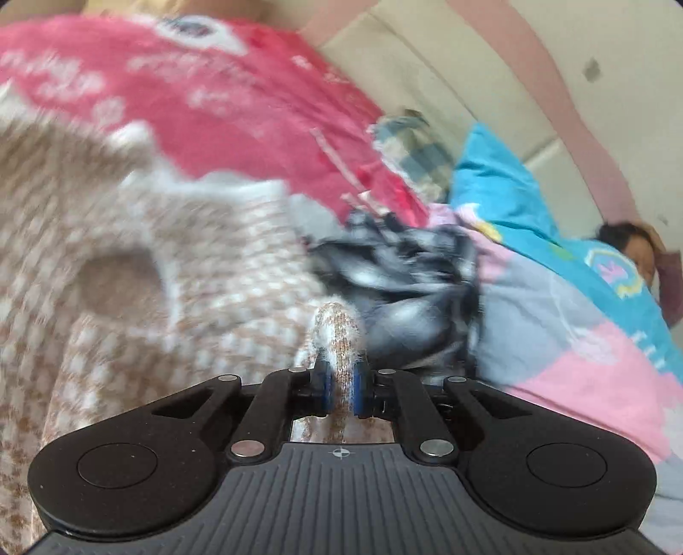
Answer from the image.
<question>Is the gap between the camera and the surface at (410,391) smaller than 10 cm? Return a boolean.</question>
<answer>true</answer>
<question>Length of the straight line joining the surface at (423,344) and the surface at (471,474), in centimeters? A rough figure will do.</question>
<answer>It's about 18 cm.</answer>
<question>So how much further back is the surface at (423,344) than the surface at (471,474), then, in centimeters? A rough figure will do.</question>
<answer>The surface at (423,344) sits 18 cm further back.</answer>
